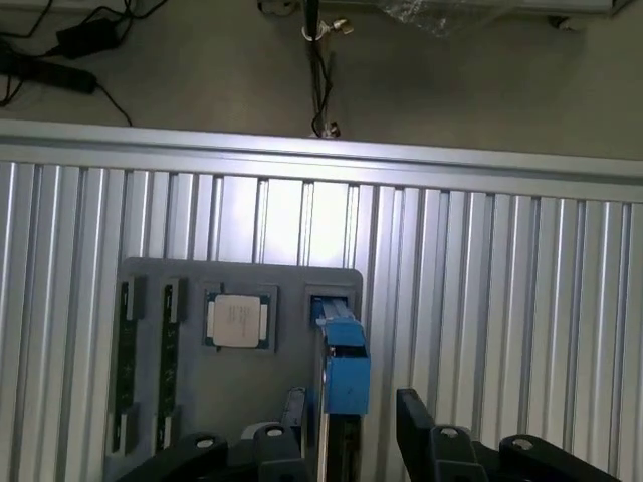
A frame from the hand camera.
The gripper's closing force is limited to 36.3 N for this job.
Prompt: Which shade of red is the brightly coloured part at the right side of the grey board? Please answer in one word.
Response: Blue

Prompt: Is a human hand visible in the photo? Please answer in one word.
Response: No

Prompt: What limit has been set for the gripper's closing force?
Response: The gripper's closing force is limited to 36.3 N.

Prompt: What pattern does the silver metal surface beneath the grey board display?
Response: Parallel grooves

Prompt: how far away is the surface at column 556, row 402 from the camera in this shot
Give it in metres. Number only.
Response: 0.34

